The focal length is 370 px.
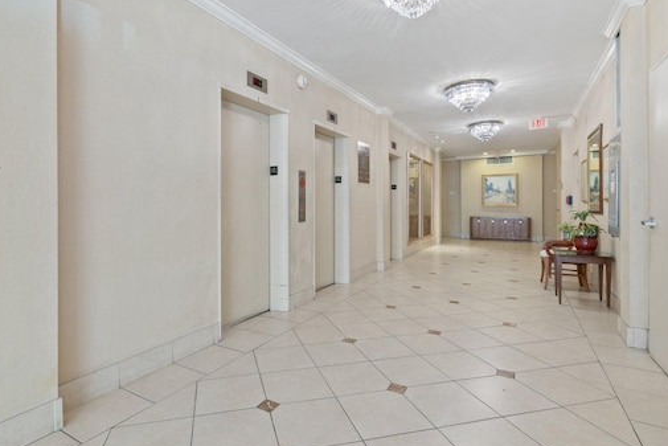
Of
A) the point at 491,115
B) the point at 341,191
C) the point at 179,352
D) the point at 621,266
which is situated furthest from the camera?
the point at 491,115

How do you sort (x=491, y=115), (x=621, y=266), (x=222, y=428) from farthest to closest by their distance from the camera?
1. (x=491, y=115)
2. (x=621, y=266)
3. (x=222, y=428)

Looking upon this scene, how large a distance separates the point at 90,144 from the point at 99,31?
30.5 inches

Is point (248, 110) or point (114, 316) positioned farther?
point (248, 110)

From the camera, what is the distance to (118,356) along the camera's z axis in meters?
2.52

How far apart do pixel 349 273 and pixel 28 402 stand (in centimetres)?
463

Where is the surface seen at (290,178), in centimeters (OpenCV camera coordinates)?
(-54, -55, 447)

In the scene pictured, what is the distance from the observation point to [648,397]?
269 cm

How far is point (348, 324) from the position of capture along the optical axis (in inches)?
160

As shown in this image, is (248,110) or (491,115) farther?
(491,115)

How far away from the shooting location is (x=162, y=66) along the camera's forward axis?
275 cm

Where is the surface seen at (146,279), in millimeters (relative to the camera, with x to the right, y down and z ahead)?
(-1406, 421, 2686)

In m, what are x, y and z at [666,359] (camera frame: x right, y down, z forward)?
(2.44, 1.00, 3.06)

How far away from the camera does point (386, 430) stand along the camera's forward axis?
2.16 metres

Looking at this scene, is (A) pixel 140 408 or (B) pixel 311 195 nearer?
(A) pixel 140 408

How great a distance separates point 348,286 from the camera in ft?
19.3

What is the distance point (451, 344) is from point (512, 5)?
3.13 m

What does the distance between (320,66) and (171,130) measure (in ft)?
8.65

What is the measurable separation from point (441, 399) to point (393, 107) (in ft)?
18.7

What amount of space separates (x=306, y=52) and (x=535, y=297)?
177 inches

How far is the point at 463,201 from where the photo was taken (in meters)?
14.6

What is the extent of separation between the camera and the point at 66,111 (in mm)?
2137

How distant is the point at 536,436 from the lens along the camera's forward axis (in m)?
2.18
